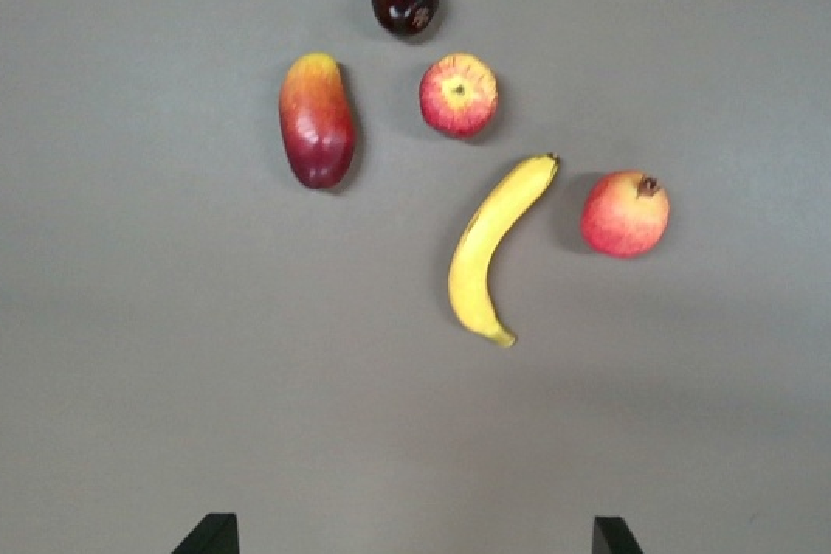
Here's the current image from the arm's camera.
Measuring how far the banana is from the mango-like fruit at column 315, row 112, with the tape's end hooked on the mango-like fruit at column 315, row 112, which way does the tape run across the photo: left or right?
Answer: right
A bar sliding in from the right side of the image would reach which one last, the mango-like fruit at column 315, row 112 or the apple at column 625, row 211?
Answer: the mango-like fruit
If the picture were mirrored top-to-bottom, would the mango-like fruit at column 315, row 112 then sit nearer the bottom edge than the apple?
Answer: yes
